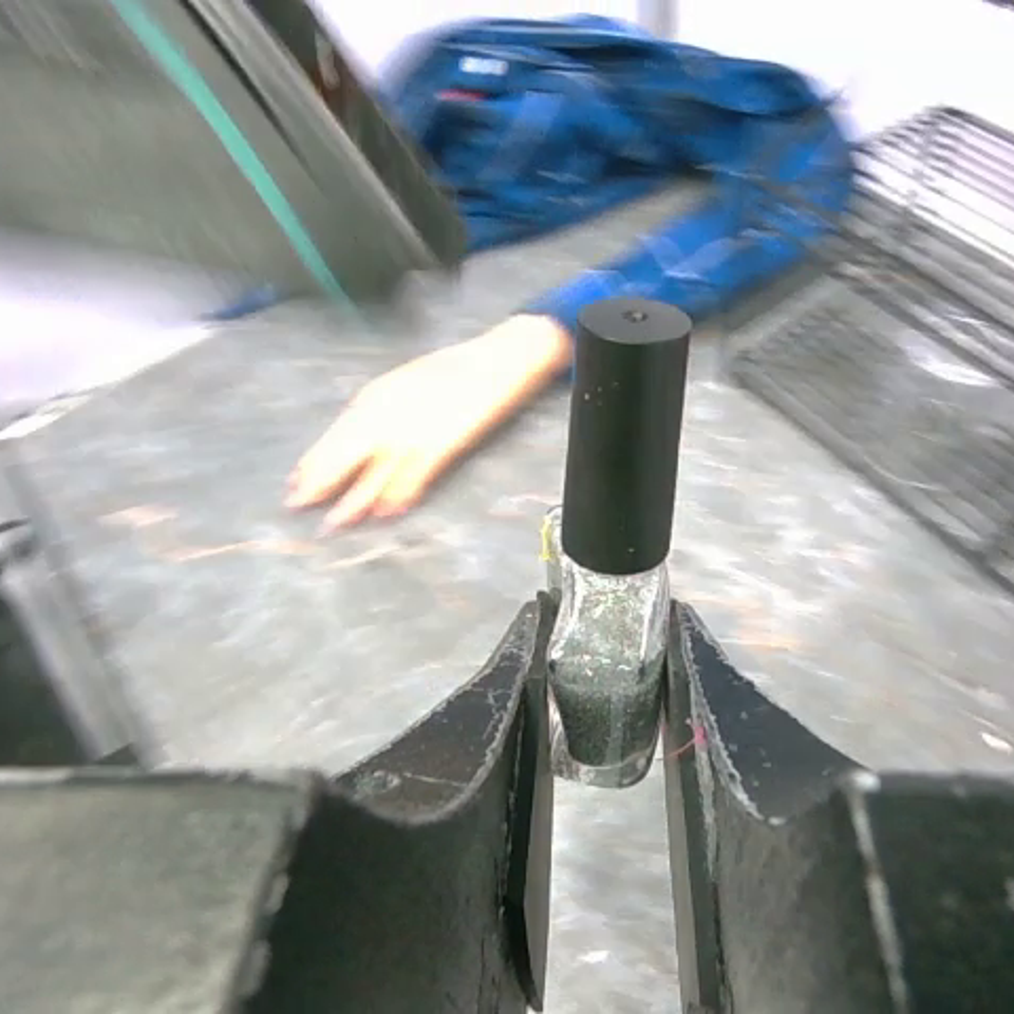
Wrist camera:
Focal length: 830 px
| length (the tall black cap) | 37 millimetres. |
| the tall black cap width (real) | 15 millimetres. |
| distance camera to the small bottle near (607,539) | 113 millimetres. |
